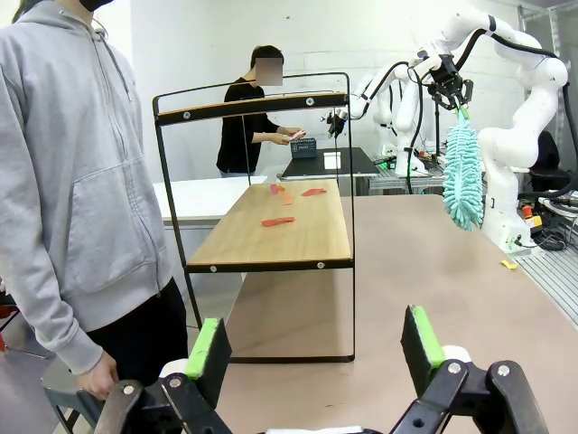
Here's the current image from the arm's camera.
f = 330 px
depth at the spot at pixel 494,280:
55 cm
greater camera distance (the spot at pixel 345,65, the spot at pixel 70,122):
the spot at pixel 345,65
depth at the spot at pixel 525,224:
90 cm
